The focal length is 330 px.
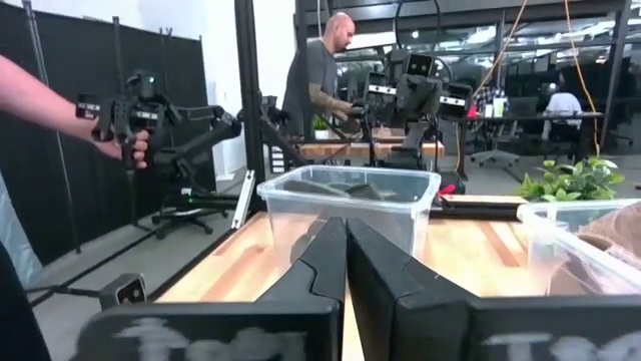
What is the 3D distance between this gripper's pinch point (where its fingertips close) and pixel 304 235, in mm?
381

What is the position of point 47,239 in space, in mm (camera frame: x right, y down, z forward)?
(-1866, 405, 2204)

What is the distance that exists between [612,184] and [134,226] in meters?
3.347

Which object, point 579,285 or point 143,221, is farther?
point 143,221

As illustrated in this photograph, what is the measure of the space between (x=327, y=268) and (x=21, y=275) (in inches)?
108.00

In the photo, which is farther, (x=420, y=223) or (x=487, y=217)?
(x=487, y=217)

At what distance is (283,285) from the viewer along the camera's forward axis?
0.063 meters

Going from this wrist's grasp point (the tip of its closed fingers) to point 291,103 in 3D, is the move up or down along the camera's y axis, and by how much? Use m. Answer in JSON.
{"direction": "up", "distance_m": 0.512}

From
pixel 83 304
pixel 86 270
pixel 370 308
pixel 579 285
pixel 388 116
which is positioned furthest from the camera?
pixel 86 270

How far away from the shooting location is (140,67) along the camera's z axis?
273.9 centimetres

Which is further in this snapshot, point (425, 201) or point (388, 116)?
point (388, 116)

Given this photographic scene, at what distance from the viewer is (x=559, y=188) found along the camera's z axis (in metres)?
0.514

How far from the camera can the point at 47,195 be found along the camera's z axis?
7.161ft

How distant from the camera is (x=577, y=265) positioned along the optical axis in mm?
286

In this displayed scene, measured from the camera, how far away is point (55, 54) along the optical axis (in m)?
2.136

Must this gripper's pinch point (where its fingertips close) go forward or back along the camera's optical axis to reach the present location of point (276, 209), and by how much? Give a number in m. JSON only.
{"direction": "forward", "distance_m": 0.376}

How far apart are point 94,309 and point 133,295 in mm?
1816

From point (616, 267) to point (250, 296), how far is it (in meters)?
0.414

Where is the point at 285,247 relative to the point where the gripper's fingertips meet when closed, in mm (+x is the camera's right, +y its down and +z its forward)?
(-63, 87, 401)

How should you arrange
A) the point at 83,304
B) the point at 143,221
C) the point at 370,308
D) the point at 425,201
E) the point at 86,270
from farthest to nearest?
the point at 143,221 → the point at 86,270 → the point at 83,304 → the point at 425,201 → the point at 370,308

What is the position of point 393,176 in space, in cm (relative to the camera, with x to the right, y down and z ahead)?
(12.2, -0.5, 53.8)

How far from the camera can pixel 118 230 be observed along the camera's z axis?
2862mm

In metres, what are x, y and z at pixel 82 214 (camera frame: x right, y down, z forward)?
(-1.817, 0.261, 2.467)

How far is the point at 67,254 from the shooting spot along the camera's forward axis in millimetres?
2361

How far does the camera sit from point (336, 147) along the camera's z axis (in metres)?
1.794

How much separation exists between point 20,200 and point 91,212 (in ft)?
1.826

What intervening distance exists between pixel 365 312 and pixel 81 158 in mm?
2957
